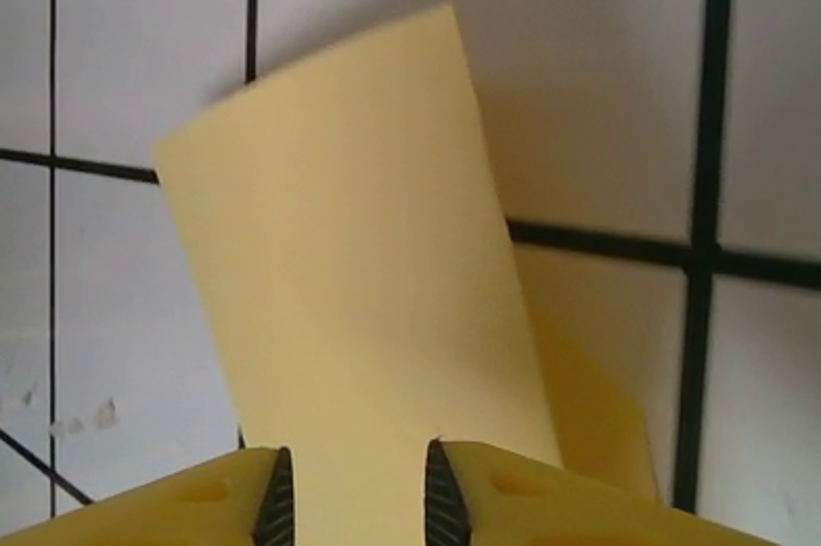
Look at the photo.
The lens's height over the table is 11.0 centimetres.
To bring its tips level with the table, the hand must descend 4.6 centimetres.
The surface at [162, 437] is 0.0 centimetres above the table.
